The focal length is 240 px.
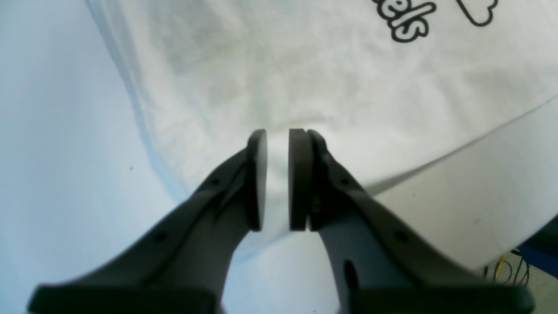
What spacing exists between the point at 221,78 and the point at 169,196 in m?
0.111

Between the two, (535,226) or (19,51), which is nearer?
(535,226)

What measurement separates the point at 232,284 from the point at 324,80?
0.594 feet

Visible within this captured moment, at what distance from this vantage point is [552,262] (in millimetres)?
312

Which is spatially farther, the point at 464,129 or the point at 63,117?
the point at 63,117

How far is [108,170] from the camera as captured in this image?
0.219 m

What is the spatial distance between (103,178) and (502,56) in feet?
1.128

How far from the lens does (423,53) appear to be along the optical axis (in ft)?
0.581

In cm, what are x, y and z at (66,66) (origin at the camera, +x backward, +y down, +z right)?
(-23.1, -9.2, -21.6)

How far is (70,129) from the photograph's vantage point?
0.229m

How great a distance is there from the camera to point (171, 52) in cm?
21.1

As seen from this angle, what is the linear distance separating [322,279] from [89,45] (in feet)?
0.991

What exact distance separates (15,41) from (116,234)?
9.25 inches

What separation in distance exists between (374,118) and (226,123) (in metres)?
0.118

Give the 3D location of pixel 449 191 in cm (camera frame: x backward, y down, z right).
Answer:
(-16.9, 2.3, 11.9)

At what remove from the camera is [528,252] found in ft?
1.105

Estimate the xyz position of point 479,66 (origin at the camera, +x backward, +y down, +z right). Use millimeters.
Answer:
(-170, -68, 142)

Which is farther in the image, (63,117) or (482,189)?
(63,117)

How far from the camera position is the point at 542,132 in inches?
6.32

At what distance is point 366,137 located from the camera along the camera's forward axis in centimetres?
17.9

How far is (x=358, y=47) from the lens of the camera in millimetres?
185
